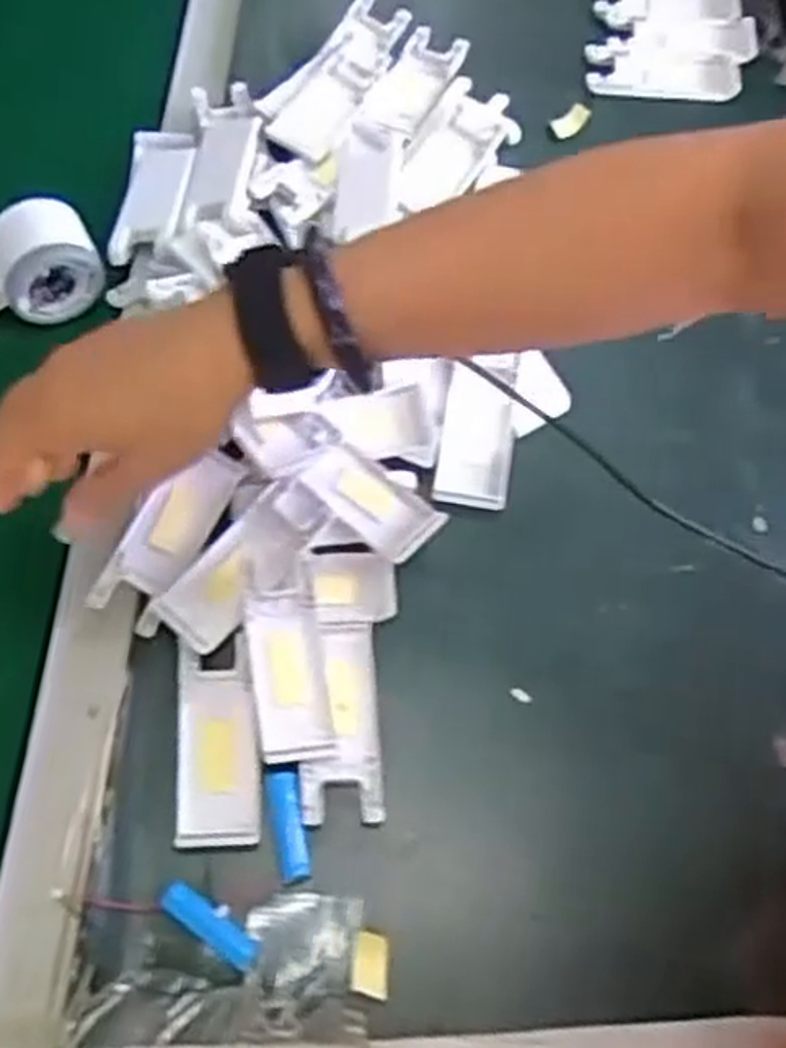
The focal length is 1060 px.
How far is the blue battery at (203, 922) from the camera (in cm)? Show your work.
Edges: (166, 887), (255, 964)
Physical size ≈ 5.4 cm
Size in the image = √((255 − 166)² + (964 − 887)²) = 118 px
Distance = focal length × physical size ÷ size in the image = 1060 × 5.4 ÷ 118 = 48.5 cm
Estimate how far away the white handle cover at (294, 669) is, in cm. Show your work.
Edges: (286, 576), (312, 762)
Physical size ≈ 9.6 cm
Size in the image = √((312 − 286)² + (762 − 576)²) = 188 px
Distance = focal length × physical size ÷ size in the image = 1060 × 9.6 ÷ 188 = 54.1 cm
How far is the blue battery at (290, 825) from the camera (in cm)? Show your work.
Edges: (277, 767), (297, 885)
Physical size ≈ 5.7 cm
Size in the image = √((297 − 277)² + (885 − 767)²) = 120 px
Distance = focal length × physical size ÷ size in the image = 1060 × 5.7 ÷ 120 = 50.4 cm
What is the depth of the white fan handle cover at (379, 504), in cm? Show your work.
Edges: (312, 457), (423, 547)
Physical size ≈ 7.9 cm
Size in the image = √((423 − 312)² + (547 − 457)²) = 143 px
Distance = focal length × physical size ÷ size in the image = 1060 × 7.9 ÷ 143 = 58.6 cm
